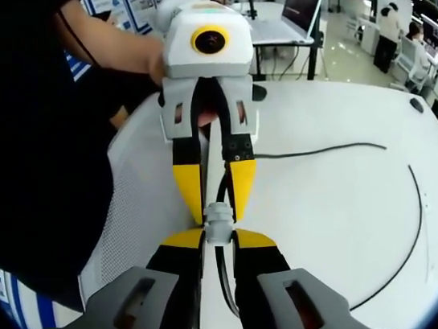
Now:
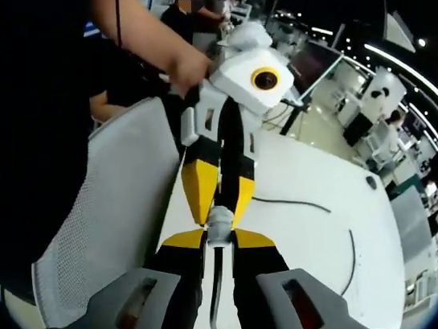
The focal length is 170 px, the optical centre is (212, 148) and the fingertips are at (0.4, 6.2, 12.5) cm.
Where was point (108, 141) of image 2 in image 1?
[128, 147]
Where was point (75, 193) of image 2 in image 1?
[109, 202]
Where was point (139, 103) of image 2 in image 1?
[140, 106]
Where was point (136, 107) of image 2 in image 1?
[137, 111]
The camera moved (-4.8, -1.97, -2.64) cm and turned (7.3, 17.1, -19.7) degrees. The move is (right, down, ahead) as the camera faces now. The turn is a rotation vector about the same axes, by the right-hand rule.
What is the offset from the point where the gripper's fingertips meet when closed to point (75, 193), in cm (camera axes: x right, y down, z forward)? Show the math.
Same point in image 1: (109, 202)
Lens distortion: noticeable, but triangulation still works here
Corrected for the turn = (109, 202) rotated by (-7.3, -17.1, 19.7) degrees = (-9, 184)
Shift in x = -9 - 75 = -84 px
Pixels from centre = -9 - 212 = -221 px
Depth = (focal length · move right - pixels from centre · move ahead) / shift = (170 · (-4.8) - (-221) · (-2.64)) / (-84) = (-816 - 583.44) / (-84) = -1399.44 / (-84) = 16.7 cm
Right of the camera ≈ -18.5 cm
Down from the camera ≈ 6.0 cm
Offset = (right, down, depth) - fingertips = (-18.5, 6.0, 16.7) - (0.4, 6.2, 12.5) = (-18.9, -0.2, 4.2) cm
If I closed now, would that point be between the fingertips? no
